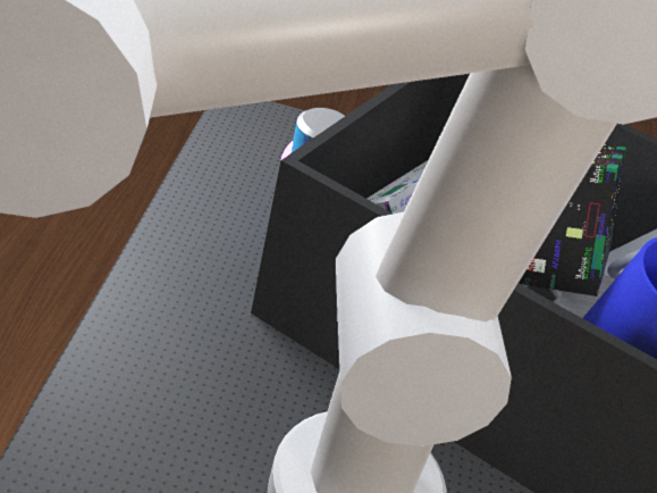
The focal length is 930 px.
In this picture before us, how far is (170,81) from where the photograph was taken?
1.163 ft

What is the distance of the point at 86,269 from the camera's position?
5.552 feet

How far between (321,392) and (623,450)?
24.4 cm

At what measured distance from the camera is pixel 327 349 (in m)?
0.800

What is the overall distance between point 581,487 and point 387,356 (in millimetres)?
282

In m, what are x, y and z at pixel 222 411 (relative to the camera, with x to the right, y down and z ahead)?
(-0.085, 0.133, 0.744)

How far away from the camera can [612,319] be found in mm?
708

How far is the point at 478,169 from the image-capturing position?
46.7cm

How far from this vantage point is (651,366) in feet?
2.063

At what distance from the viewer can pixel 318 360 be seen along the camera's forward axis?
0.807 meters

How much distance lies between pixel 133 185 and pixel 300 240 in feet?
3.983

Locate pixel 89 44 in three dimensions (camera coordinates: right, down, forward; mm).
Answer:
(-80, -67, 309)

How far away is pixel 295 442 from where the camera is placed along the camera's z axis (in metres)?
0.691

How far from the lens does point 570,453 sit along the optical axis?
2.309ft

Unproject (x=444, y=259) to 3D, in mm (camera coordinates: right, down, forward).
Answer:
(62, 7, 501)
